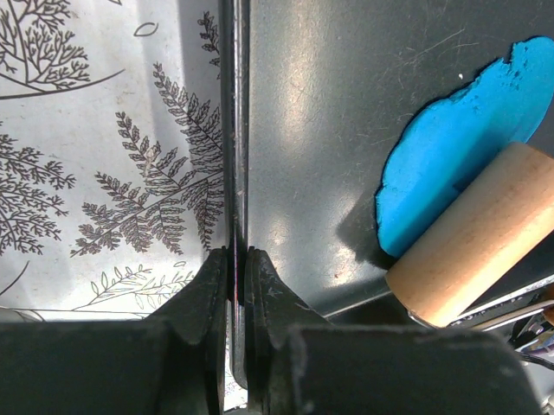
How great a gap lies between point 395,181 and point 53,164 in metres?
0.14

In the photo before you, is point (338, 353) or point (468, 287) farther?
point (468, 287)

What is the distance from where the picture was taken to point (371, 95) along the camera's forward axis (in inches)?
5.86

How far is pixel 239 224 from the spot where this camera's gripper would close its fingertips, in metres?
0.02

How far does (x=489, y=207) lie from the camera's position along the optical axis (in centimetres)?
18.5

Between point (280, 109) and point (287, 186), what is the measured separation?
34mm

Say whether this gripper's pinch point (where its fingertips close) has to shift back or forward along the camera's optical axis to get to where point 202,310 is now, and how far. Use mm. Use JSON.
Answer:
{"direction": "back", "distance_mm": 66}

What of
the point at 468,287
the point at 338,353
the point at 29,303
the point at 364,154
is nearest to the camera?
the point at 338,353

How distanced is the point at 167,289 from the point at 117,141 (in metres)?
0.07

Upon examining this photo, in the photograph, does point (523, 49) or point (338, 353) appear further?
point (523, 49)

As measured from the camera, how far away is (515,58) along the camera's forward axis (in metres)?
0.17

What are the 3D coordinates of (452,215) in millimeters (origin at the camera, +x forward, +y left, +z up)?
(197, -89, -4)

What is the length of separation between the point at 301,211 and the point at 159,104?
0.258ft

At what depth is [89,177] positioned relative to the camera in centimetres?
11.3

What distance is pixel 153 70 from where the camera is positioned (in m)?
0.11

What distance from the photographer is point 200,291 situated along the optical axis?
0.09 metres

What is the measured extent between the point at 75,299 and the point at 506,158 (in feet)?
0.66

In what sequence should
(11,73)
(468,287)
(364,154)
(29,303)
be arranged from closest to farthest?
(11,73), (29,303), (364,154), (468,287)

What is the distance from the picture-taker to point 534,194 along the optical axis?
0.18 m

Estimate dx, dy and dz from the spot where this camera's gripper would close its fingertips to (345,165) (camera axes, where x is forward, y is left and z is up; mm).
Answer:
(14, -44, 38)

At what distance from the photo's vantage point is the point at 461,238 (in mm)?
190

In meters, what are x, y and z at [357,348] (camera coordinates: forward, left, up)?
(0.032, -0.007, -0.012)

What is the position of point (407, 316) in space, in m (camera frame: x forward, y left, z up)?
(0.241, -0.082, -0.069)

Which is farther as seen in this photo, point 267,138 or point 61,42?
point 267,138

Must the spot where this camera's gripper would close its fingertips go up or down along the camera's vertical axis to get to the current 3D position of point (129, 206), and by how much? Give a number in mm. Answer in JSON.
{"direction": "up", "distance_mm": 21}

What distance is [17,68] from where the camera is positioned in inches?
3.53

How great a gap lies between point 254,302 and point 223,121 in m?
0.06
